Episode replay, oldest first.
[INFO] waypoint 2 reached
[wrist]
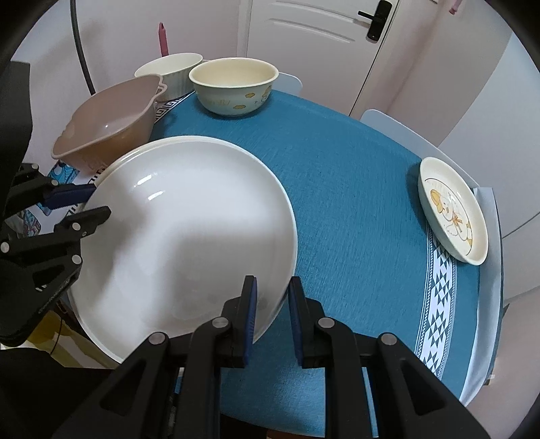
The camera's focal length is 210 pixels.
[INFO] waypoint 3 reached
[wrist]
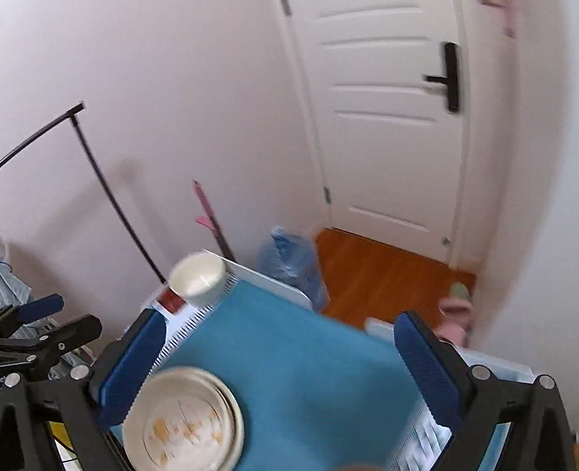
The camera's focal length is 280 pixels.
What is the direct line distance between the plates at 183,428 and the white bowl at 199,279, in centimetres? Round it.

28 centimetres.

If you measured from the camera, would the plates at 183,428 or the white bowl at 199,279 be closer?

The plates.

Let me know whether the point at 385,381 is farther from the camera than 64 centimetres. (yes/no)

No.

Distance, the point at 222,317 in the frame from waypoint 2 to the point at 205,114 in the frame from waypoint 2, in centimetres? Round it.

24 centimetres.

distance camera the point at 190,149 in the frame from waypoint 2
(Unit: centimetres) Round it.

15 centimetres.

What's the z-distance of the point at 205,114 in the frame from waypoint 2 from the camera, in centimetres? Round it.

23 centimetres.

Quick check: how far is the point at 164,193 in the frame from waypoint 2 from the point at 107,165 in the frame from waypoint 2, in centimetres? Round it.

9 centimetres.

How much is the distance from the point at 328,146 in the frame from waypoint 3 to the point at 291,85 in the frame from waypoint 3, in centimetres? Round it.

34 centimetres.

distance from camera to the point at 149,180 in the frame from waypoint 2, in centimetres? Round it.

15 centimetres.

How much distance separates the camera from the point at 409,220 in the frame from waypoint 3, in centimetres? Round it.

127 centimetres.

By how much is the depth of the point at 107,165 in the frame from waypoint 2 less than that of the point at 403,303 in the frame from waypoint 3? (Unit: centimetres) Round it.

97 centimetres.

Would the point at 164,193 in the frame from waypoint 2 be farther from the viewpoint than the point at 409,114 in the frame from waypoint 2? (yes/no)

No.

